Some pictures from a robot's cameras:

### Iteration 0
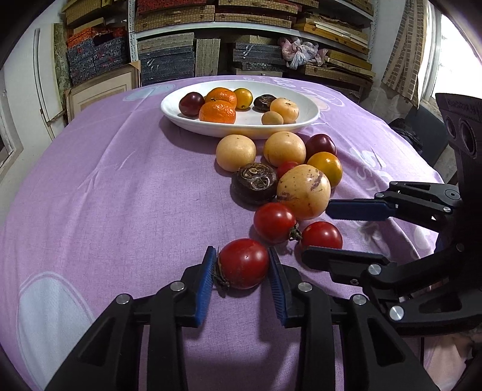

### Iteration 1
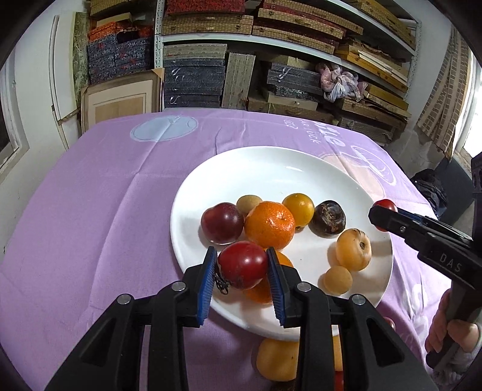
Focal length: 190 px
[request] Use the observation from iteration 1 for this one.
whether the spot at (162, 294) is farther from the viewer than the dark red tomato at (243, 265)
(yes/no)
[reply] no
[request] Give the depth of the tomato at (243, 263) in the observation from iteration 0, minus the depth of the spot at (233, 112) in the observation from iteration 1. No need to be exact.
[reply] -38 cm
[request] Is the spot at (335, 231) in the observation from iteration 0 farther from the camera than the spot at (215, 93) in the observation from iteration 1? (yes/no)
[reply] no
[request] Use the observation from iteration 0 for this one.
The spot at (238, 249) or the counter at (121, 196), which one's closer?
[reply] the spot at (238, 249)
